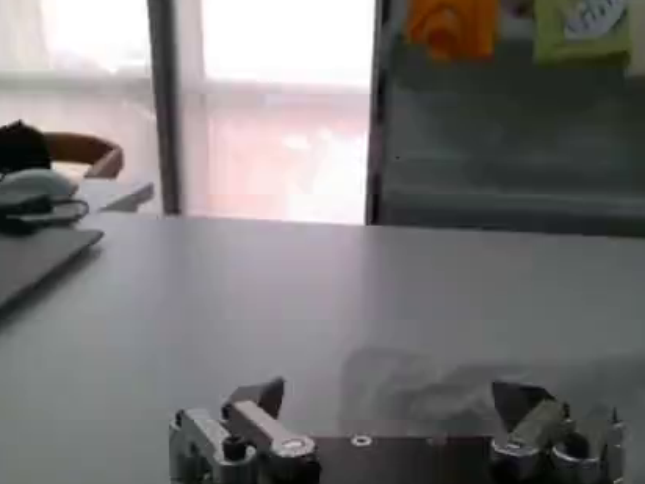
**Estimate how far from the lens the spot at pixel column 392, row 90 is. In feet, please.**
4.7 ft

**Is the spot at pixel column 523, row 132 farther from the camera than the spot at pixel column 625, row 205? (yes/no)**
Yes

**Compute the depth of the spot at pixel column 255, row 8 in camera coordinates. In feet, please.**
5.4 ft

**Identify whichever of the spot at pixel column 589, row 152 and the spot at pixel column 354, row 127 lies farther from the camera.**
The spot at pixel column 354, row 127

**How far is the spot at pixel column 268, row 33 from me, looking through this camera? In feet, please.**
5.4 ft

